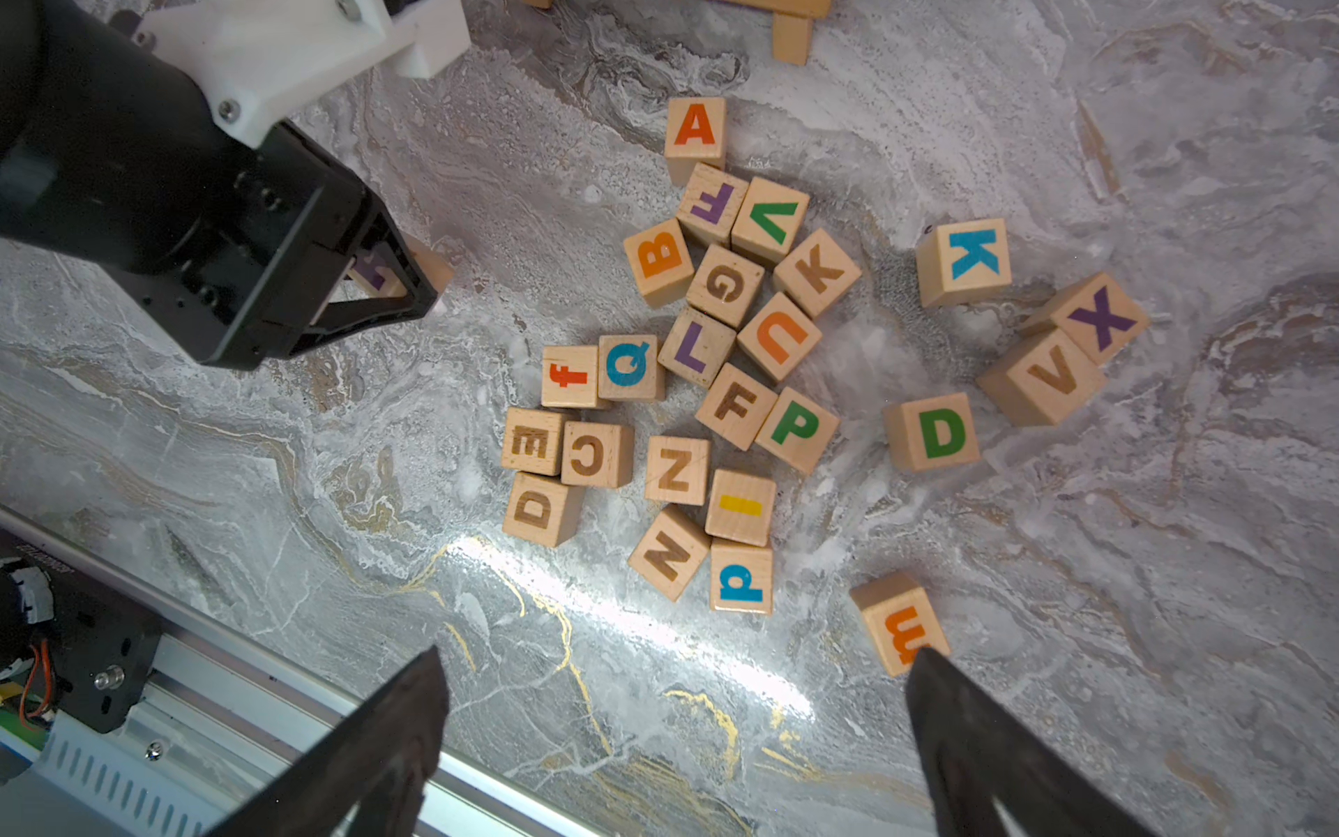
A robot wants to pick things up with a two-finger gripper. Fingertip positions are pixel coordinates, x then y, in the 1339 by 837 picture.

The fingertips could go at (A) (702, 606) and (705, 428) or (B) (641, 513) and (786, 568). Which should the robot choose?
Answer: B

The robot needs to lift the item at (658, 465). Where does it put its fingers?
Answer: [[628, 523], [785, 516]]

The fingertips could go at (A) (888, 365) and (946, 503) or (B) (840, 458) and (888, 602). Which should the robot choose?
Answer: A

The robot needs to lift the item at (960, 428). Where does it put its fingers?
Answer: [[859, 414], [982, 448]]

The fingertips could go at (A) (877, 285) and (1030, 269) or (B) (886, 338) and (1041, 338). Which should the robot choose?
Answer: A

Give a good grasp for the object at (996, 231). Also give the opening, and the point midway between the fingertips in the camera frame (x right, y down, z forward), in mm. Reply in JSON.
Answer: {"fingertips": [[919, 344], [985, 200]], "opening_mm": 75, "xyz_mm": [143, -65, 237]}

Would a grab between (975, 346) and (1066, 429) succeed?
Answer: Yes

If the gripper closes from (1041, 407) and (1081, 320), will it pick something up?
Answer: No

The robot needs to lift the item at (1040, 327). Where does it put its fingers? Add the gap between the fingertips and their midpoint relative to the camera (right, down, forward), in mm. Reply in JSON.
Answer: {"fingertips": [[1000, 312], [1093, 401]], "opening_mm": 57, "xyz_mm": [184, -24, 229]}

